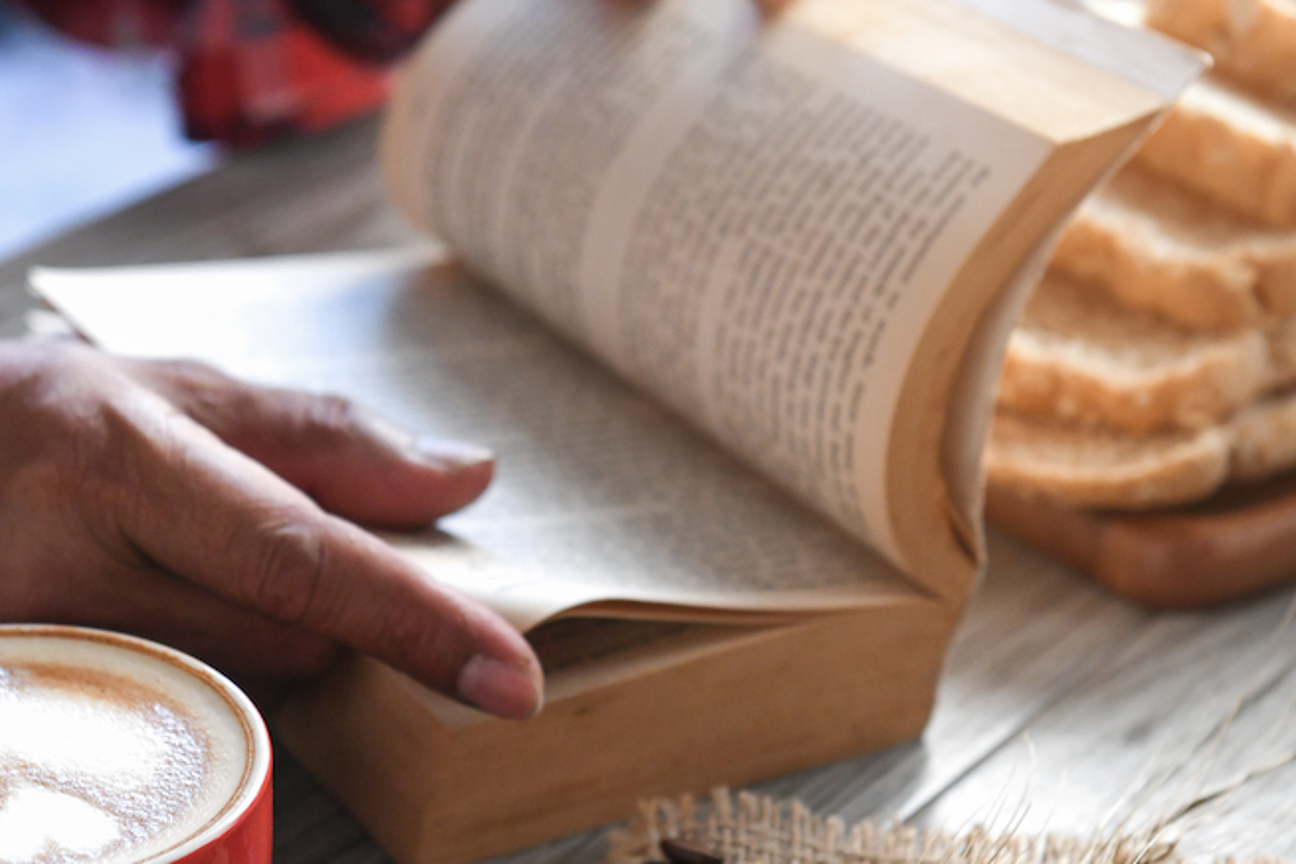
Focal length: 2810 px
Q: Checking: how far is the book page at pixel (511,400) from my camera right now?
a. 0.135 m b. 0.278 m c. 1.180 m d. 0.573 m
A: d
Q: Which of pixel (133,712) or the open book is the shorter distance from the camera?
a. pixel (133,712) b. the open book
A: a
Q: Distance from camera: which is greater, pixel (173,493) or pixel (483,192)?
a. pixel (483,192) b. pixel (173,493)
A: a
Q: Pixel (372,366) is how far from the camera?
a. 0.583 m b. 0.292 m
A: a
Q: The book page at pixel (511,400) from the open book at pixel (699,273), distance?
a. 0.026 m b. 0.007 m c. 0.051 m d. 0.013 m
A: c
